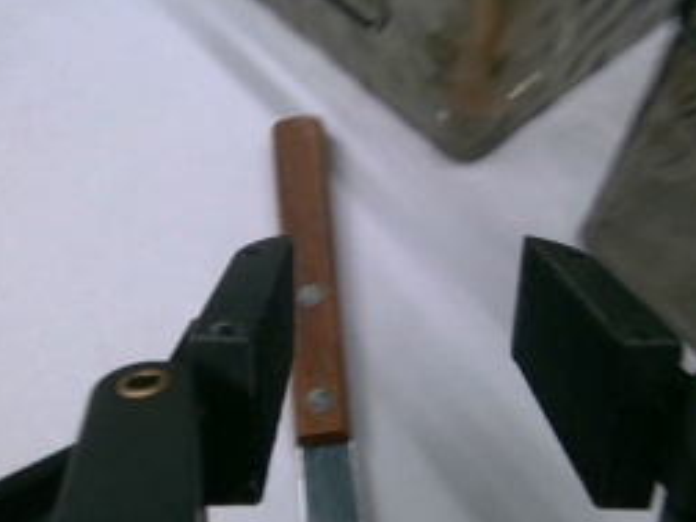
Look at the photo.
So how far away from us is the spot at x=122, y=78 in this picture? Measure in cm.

21.6 centimetres

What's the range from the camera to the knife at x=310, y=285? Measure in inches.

6.2 inches

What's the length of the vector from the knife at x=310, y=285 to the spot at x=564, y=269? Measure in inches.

3.2 inches

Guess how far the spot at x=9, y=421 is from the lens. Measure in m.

0.158 metres

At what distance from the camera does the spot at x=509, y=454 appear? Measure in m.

0.142 metres

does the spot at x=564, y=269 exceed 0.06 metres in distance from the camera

yes

